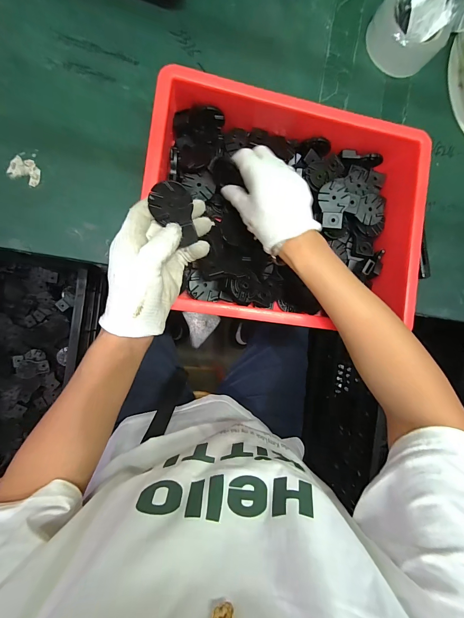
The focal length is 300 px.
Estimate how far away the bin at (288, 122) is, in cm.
39.3
